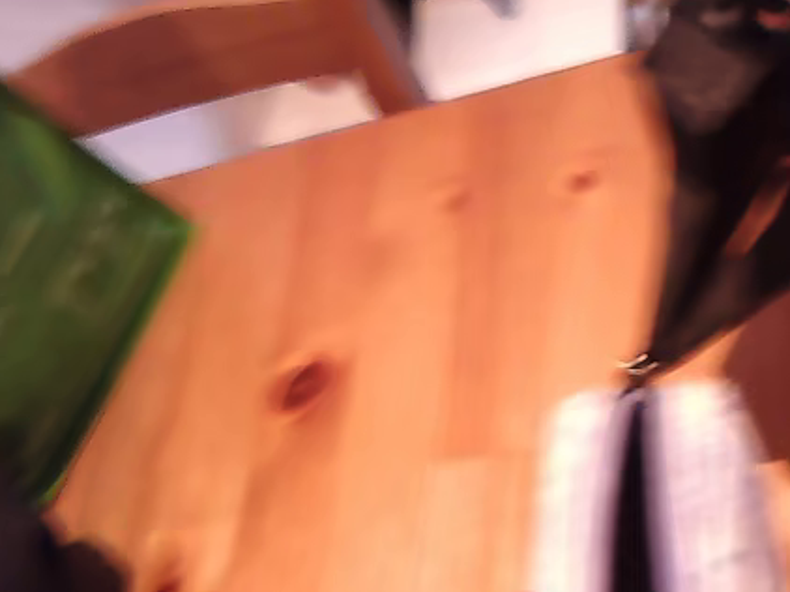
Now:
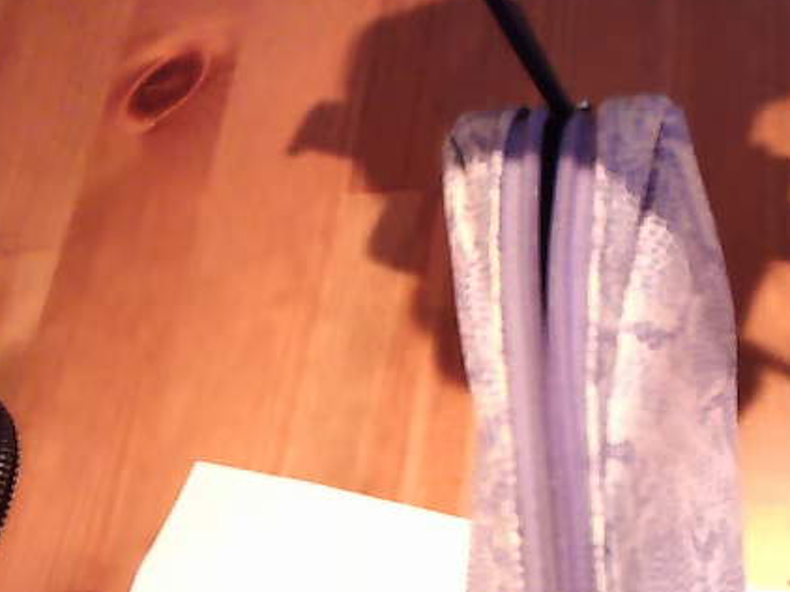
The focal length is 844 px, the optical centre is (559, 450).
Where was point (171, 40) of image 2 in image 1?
[304, 351]
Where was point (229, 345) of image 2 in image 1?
[364, 583]
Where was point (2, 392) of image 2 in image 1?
out of view
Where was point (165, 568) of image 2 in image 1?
out of view
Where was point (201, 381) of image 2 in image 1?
out of view
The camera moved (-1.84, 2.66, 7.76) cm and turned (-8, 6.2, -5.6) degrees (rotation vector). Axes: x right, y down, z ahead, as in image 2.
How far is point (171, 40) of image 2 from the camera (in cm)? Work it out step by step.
Same point in image 1: (304, 351)
Lens distortion: small
With the camera's turn undone = (304, 351) rotated by (8, -6.2, 5.6) degrees = (209, 191)
Disparity in y = 191 − 40 = 151 px
Pixels from centre = 191 − 450 = -259 px
Depth = (focal length × move down − pixels from centre × move ahead) / disparity = (844 × 2.66 − (-259) × 7.76) / 151 = (2245.04 − (-2009.84)) / 151 = 4254.88 / 151 = 28.2 cm
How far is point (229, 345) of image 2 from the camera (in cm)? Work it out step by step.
Same point in image 1: (364, 583)
Lens distortion: small
With the camera's turn undone = (364, 583) rotated by (8, -6.2, 5.6) degrees = (261, 442)
Disparity in y = 442 − 345 = 97 px
Pixels from centre = 442 − 450 = -8 px
Depth = (focal length × move down − pixels from centre × move ahead) / disparity = (844 × 2.66 − (-8) × 7.76) / 97 = (2245.04 − (-62.08)) / 97 = 2307.12 / 97 = 23.8 cm
